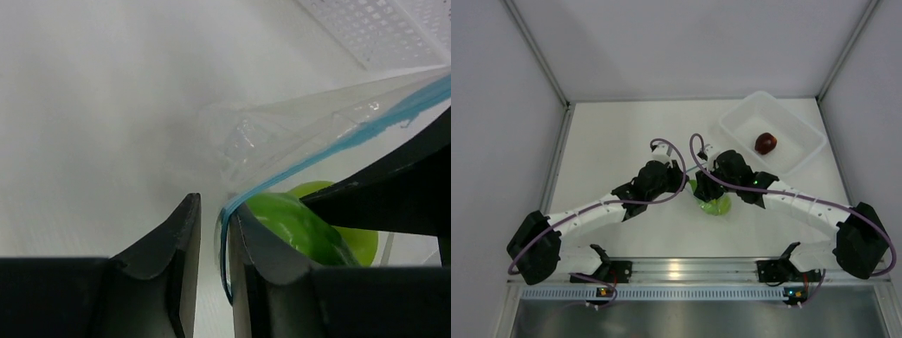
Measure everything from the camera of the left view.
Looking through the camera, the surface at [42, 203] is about 9in away.
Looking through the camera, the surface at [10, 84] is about 9in away.
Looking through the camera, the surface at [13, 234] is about 9in away.
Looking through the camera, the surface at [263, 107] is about 13in away.
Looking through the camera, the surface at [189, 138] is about 12in away.
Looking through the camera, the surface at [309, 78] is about 15in away.
